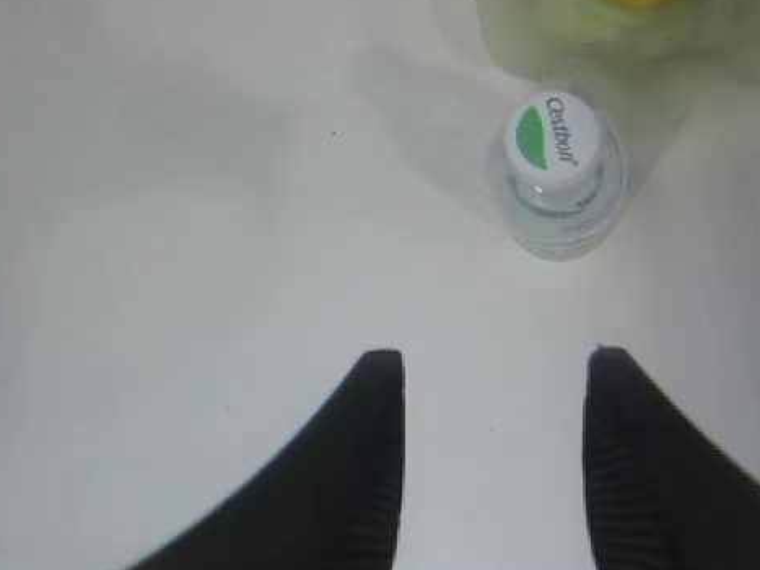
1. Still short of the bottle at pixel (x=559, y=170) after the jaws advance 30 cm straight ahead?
Nope
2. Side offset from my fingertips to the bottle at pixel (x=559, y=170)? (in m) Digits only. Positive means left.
-0.023
